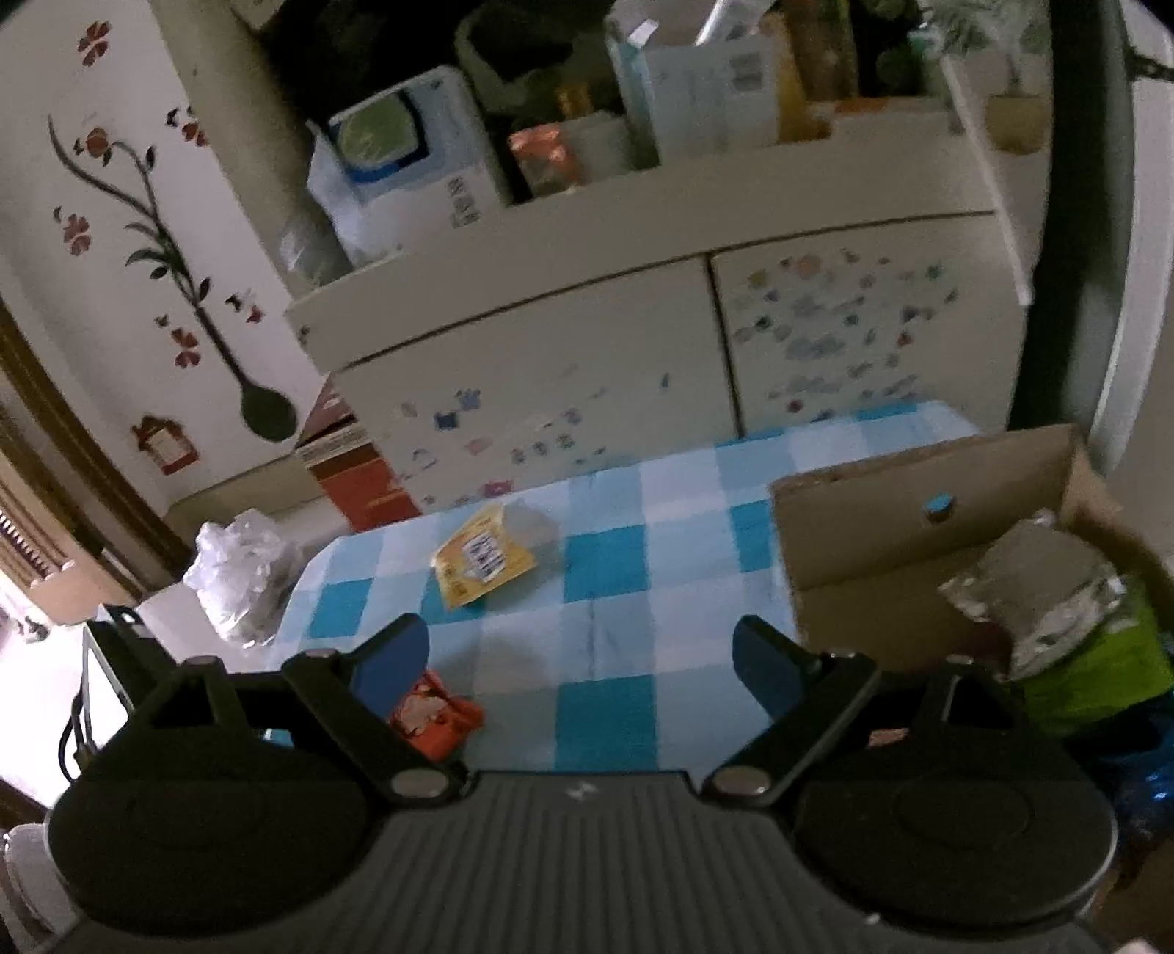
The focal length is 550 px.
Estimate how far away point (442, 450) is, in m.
0.395
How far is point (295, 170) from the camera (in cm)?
30.1
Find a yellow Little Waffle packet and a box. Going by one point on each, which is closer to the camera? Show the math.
Yellow Little Waffle packet: pixel (478, 558), depth ~ 36.4 cm
Box: pixel (336, 448), depth ~ 60.1 cm
Comparison: 36.4 < 60.1
Closer: yellow Little Waffle packet
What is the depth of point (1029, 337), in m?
0.380
